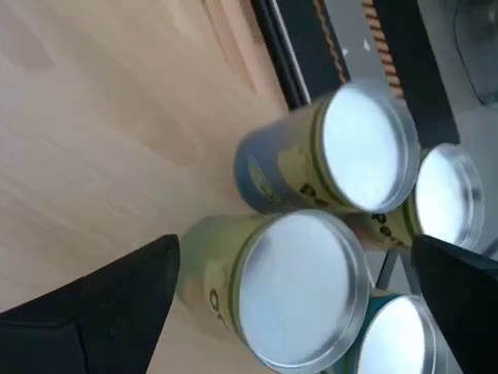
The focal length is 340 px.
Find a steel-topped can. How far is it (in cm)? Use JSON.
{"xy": [441, 212], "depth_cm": 20.3}
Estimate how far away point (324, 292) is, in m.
0.157
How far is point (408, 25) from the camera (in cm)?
196.2
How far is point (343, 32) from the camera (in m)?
1.682
